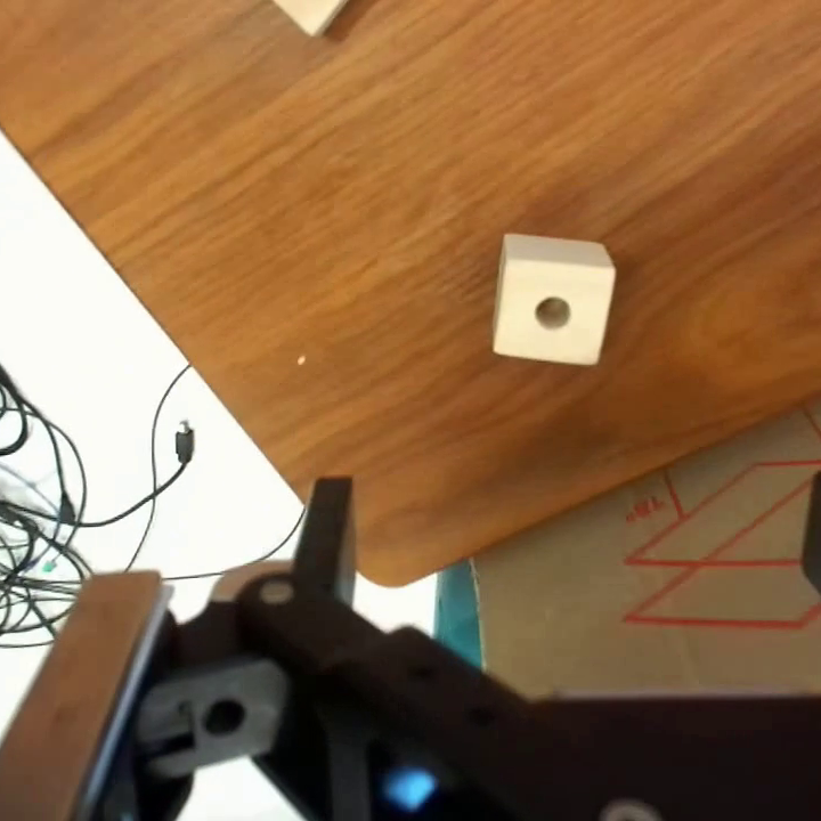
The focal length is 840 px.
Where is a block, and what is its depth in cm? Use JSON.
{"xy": [558, 271], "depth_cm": 23.6}
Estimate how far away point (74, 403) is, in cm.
118.1
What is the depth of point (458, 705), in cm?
8.5
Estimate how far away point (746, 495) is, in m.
0.26
